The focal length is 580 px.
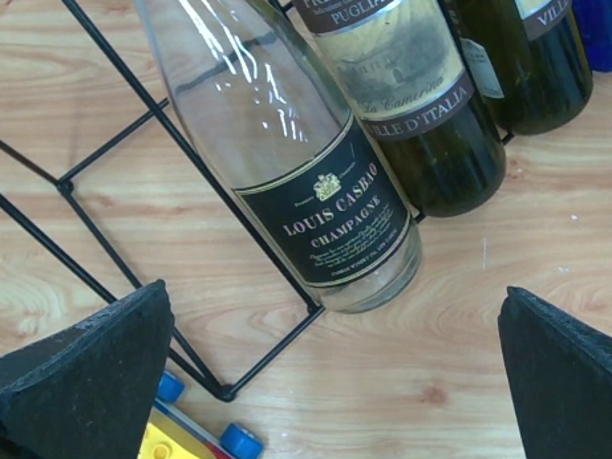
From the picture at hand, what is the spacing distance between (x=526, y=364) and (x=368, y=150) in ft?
0.646

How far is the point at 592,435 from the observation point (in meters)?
0.093

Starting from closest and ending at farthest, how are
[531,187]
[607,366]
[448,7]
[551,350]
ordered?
[607,366]
[551,350]
[448,7]
[531,187]

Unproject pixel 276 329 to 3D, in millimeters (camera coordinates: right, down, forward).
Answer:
(-19, 69, 395)

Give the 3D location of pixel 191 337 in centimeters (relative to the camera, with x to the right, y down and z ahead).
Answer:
(-7.7, 7.4, 39.7)

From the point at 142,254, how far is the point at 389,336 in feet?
0.602

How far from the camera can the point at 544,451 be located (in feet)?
0.376

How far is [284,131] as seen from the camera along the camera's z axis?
0.281 metres

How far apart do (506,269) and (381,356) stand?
0.106 m

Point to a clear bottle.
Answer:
(298, 158)

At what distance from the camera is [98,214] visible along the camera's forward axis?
0.426 meters

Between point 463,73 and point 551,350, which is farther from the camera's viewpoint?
point 463,73

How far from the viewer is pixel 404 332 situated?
1.273 ft

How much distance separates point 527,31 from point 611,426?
0.297 m

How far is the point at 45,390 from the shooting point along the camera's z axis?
0.285 ft

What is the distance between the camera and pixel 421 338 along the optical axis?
1.266ft

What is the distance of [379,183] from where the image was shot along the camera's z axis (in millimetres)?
313

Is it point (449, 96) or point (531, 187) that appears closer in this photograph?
point (449, 96)
